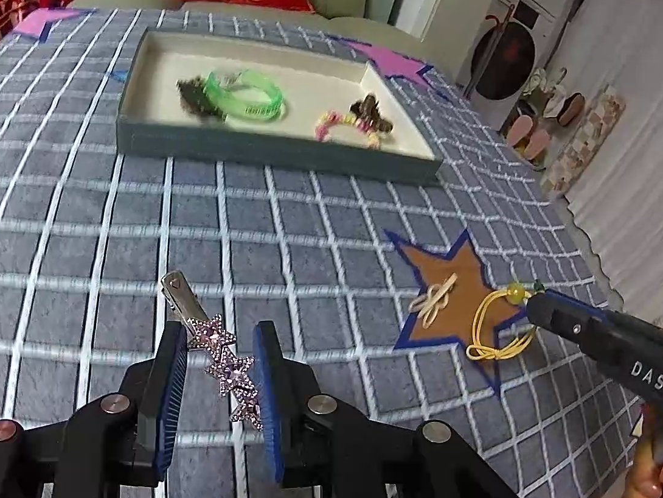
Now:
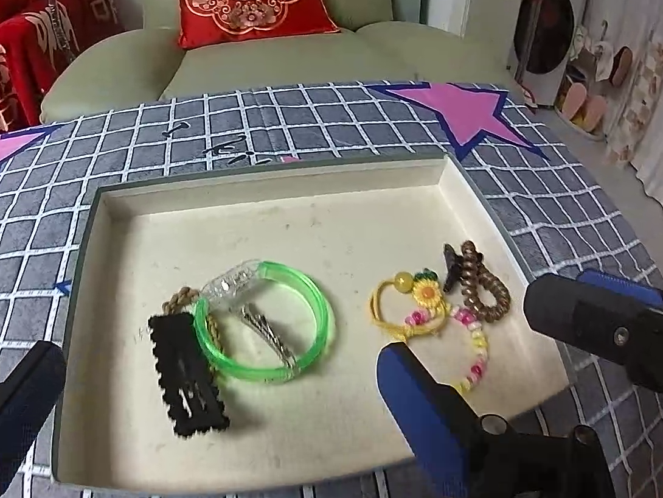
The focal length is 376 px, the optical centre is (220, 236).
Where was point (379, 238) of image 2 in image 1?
[316, 89]
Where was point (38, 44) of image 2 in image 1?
out of view
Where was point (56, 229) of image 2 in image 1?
[106, 50]
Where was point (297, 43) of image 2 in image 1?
[277, 13]
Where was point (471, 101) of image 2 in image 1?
[401, 61]
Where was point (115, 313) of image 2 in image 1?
[150, 84]
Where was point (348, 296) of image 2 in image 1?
[293, 103]
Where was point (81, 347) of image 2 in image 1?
[133, 84]
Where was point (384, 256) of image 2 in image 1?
[317, 96]
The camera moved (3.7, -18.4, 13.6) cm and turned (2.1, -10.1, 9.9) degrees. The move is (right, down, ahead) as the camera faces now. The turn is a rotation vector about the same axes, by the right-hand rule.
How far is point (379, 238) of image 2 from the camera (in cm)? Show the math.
Same point in image 1: (316, 89)
Lens distortion: too large to triangulate
Depth by eye ≈ 26.0 cm
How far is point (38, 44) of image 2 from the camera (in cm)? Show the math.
Same point in image 1: out of view, so can't triangulate
Depth by eye ≈ 71.6 cm
